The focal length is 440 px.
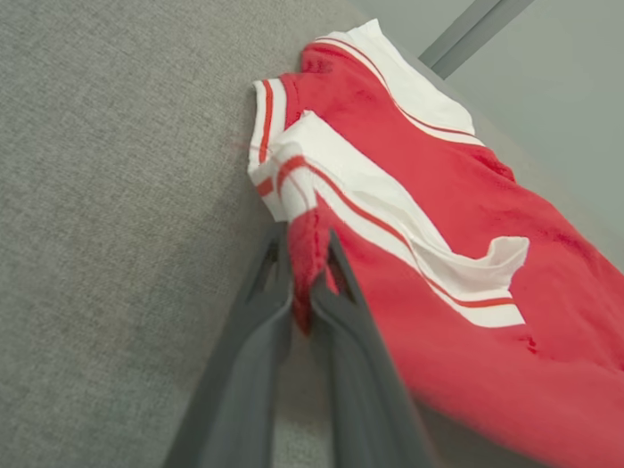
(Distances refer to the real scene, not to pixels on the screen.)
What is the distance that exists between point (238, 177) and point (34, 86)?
7.5cm

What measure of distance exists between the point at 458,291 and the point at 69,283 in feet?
0.519

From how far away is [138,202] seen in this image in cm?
13.9

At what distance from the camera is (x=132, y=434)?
0.376 ft

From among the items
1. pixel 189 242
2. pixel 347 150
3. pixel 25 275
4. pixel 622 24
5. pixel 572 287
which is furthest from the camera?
pixel 622 24

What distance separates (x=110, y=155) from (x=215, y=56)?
3.17 inches

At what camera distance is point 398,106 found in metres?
0.246

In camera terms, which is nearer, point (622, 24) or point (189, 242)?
point (189, 242)

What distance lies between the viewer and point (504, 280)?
8.90 inches

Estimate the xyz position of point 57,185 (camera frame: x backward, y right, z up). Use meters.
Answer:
(-0.126, -0.076, 0.014)

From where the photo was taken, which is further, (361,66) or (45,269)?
(361,66)

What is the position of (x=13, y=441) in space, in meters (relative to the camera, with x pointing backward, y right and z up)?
(-0.099, -0.071, -0.049)

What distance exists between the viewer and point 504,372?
0.183m

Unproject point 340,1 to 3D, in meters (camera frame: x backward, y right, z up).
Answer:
(-0.321, 0.021, 0.174)

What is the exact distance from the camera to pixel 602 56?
619mm

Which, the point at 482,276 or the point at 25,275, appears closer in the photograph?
the point at 25,275

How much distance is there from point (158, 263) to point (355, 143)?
119 millimetres

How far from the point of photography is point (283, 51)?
231 mm

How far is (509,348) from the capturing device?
0.205 meters

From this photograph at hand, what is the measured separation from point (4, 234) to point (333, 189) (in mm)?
108

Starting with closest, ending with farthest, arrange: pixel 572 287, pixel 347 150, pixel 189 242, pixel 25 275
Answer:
pixel 25 275 → pixel 189 242 → pixel 347 150 → pixel 572 287

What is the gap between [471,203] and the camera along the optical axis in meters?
0.253

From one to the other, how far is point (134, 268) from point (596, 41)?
2.317 feet
